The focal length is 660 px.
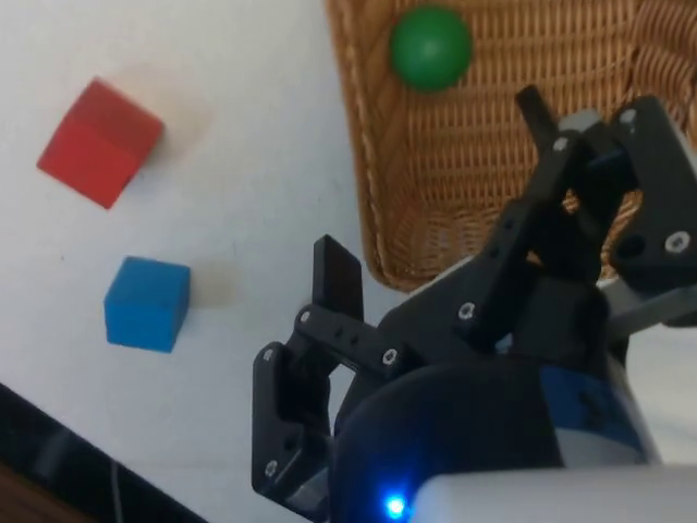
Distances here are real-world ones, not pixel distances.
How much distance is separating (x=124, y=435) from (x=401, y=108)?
0.47m

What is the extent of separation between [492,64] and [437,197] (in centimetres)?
9.4

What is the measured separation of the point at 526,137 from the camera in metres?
0.40

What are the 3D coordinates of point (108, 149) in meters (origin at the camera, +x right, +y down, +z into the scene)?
(-0.143, -0.073, 0.393)

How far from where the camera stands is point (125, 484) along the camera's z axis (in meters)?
0.84

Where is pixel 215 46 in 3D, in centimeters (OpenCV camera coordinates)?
(-8.1, -13.5, 39.6)

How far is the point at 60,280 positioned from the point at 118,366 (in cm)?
10.7

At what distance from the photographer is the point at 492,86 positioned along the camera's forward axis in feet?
1.25

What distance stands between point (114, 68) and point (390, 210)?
190mm

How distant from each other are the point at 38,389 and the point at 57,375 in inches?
1.38

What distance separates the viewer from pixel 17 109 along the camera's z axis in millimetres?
435

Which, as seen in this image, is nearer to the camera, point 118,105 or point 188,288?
point 118,105

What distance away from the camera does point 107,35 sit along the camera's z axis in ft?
1.30

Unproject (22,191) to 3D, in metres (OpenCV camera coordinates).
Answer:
(-0.235, -0.059, 0.479)

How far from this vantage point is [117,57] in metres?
0.41

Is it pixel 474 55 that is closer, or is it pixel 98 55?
pixel 474 55

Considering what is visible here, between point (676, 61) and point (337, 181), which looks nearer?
point (676, 61)

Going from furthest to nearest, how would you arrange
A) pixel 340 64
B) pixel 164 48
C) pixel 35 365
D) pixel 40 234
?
pixel 35 365
pixel 40 234
pixel 164 48
pixel 340 64

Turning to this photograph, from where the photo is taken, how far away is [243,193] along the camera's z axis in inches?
18.34

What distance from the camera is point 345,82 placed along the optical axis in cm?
33.3

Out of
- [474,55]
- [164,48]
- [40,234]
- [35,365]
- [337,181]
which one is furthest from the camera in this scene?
[35,365]

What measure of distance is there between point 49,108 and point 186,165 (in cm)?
9.2

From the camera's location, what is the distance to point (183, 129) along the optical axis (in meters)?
0.43
